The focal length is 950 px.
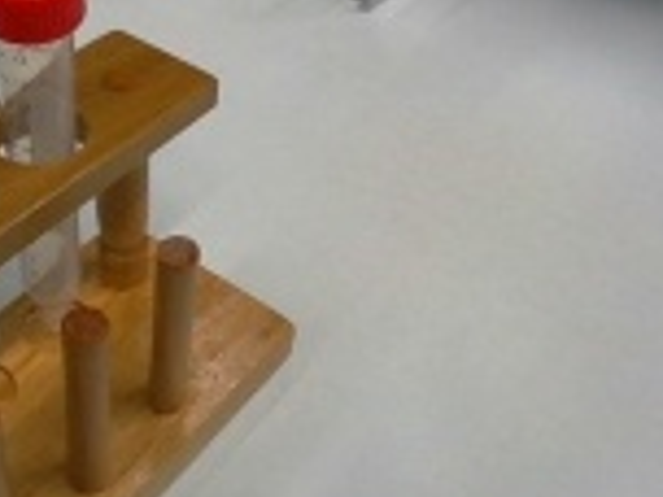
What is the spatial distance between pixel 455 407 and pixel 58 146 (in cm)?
14.1

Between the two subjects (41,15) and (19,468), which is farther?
(19,468)

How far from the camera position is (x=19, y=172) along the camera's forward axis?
199 mm

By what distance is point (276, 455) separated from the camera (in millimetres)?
261

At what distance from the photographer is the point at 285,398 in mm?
275

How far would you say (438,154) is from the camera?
364 millimetres

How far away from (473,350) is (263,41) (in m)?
0.17

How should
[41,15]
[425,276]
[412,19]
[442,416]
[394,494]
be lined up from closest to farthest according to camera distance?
1. [41,15]
2. [394,494]
3. [442,416]
4. [425,276]
5. [412,19]

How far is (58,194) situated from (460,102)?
0.23m

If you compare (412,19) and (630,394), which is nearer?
(630,394)

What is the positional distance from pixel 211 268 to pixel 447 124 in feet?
0.41

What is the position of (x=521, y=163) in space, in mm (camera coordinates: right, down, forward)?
(70, -33, 367)

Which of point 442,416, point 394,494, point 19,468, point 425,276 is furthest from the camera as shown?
point 425,276

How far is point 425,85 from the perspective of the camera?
396 mm

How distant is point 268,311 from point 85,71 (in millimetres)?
89

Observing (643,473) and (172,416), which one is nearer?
(172,416)

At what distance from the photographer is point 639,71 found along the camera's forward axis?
0.42 metres

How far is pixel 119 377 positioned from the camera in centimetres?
25.2

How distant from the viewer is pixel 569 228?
0.34 m

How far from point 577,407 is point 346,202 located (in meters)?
0.10

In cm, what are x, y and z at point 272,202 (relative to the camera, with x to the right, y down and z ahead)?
(-2.1, -1.6, 33.2)

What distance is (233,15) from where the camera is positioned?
1.361 feet

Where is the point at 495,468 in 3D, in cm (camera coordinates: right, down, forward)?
(4.3, 5.9, 27.0)
